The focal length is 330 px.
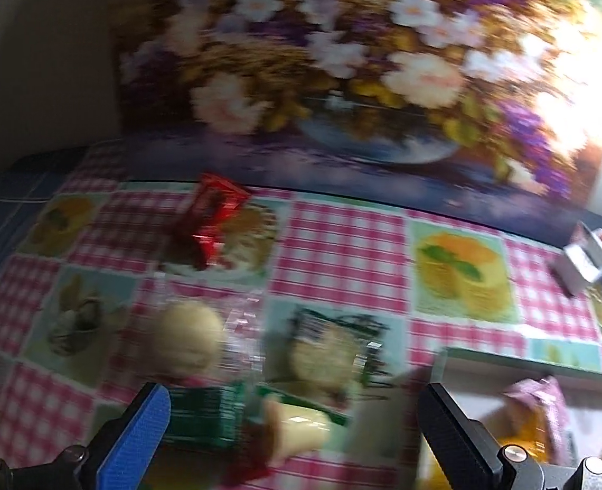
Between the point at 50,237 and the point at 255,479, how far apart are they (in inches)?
15.16

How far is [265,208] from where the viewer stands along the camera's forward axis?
35.0cm

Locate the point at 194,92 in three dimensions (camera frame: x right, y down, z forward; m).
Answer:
(-0.115, -0.175, 0.322)

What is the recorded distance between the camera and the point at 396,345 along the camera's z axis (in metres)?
0.24

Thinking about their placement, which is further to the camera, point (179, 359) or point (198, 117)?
point (198, 117)

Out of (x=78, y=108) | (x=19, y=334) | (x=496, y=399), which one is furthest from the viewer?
(x=78, y=108)

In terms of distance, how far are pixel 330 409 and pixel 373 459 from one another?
0.05 m

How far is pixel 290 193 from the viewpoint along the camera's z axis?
36.8 cm

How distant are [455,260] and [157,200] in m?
0.34

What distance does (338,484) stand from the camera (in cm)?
17.5

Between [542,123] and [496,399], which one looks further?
[542,123]

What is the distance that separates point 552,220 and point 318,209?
0.29 metres

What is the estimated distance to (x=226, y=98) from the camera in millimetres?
322

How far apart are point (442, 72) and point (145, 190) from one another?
36.9 centimetres

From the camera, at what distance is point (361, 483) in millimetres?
174

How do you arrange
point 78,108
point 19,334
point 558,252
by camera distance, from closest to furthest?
point 19,334
point 558,252
point 78,108

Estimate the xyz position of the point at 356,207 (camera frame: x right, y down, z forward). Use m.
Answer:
(0.061, -0.042, 0.353)

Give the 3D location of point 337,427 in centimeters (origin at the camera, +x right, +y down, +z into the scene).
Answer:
(2.7, 12.8, 20.3)

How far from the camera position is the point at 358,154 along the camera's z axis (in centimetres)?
33.3

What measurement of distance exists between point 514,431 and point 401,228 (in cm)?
22.7

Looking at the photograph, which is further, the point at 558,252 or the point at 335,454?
the point at 558,252

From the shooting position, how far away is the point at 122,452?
6.5 cm

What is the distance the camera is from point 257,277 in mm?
289
